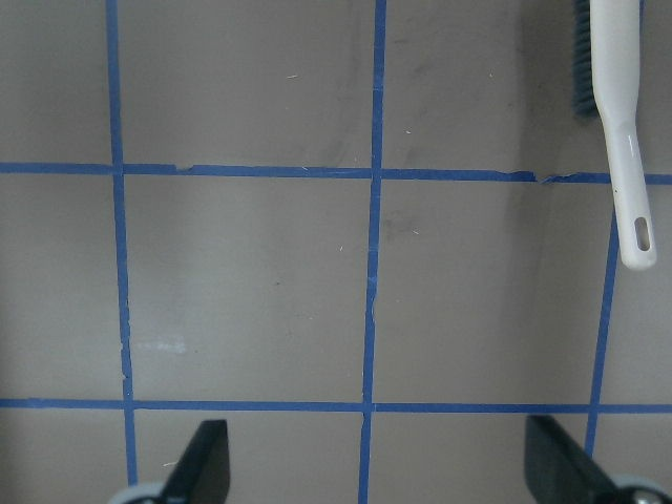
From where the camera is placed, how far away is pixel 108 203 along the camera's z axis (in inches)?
18.37

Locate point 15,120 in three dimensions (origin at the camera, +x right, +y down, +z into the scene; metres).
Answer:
(-0.301, -0.125, 0.452)

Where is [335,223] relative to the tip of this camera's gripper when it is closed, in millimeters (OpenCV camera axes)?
(-14, -88, 313)

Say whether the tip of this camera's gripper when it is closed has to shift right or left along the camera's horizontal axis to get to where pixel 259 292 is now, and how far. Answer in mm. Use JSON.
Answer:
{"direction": "left", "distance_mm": 89}

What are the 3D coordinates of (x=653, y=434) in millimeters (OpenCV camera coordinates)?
(338, 193, 518)

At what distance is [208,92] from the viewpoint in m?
0.45

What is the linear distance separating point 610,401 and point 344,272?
313mm

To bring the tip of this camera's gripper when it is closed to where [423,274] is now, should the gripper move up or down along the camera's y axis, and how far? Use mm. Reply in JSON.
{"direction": "up", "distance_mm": 37}

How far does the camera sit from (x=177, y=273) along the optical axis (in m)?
0.48

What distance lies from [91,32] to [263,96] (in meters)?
0.16

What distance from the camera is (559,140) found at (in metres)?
0.46

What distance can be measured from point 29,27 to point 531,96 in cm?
46.5

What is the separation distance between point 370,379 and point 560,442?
15.13 inches

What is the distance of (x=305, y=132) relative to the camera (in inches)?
18.07

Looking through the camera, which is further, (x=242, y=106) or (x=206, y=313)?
(x=206, y=313)

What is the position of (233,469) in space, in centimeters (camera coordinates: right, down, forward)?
(-11.0, 22.9, 51.6)

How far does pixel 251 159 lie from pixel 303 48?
11.2cm

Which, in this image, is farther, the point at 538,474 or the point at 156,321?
the point at 156,321

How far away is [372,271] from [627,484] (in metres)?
0.37

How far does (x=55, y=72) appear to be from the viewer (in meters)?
0.45

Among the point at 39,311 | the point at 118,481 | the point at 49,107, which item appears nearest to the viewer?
the point at 49,107

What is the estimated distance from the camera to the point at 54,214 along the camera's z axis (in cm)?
46.7

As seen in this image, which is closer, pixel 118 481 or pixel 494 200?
pixel 494 200

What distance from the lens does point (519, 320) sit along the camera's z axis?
1.620ft

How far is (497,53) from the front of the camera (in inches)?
17.73

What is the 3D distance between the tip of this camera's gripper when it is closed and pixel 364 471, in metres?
0.40

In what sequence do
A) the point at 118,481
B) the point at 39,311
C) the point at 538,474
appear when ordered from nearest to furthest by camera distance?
the point at 538,474
the point at 39,311
the point at 118,481
